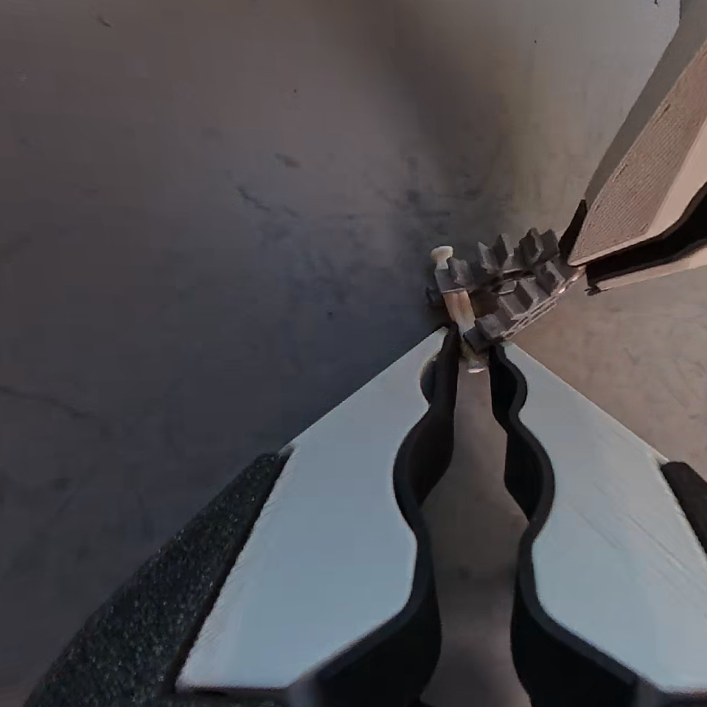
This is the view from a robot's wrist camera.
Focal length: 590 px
- Give me the range from the camera to the surface at (65,146). Reply in plain English.
- That's 0.162 meters.
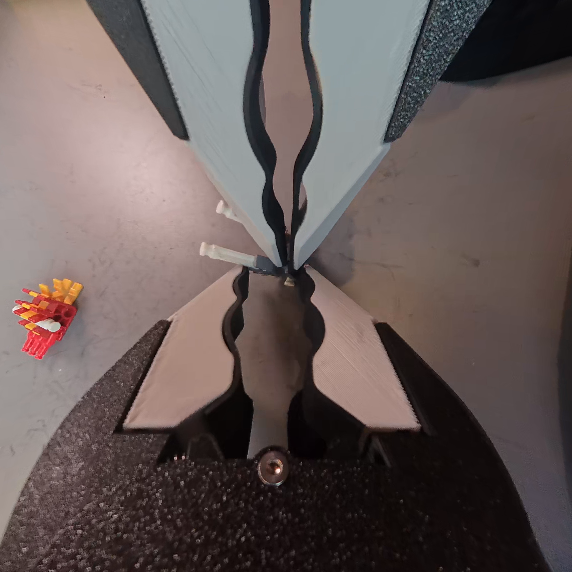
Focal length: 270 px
- Give me the range from the camera to the surface at (118,279). Reply in plain English.
- That's 0.177 meters.
